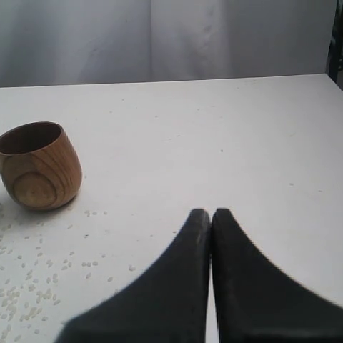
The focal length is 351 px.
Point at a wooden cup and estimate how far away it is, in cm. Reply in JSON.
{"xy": [38, 165], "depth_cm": 34.4}
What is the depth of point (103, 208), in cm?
39.5
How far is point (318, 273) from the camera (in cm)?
32.7
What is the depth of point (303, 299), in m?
0.062
